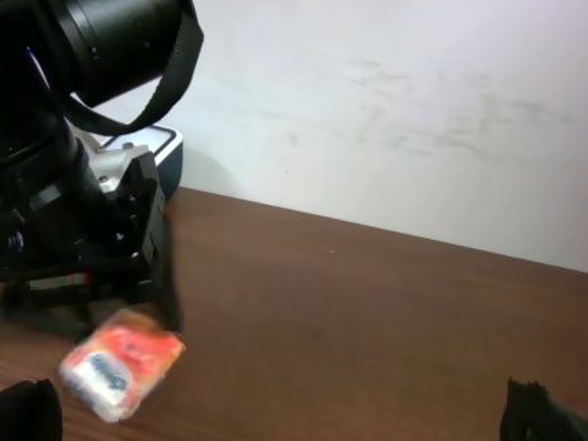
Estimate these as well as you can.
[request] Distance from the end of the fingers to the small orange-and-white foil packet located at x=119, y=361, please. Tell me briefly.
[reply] 23.6 cm in a straight line.
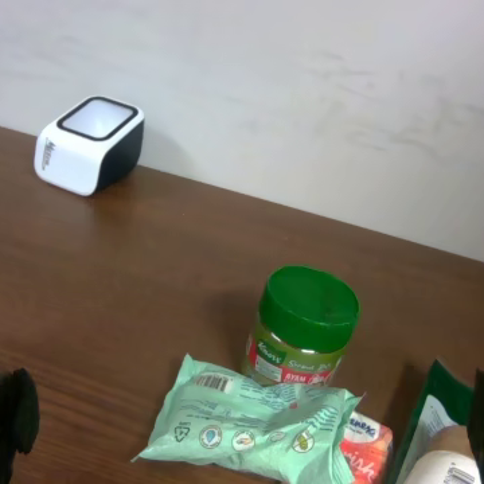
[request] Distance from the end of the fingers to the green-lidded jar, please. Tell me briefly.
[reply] 18.0 cm in a straight line.
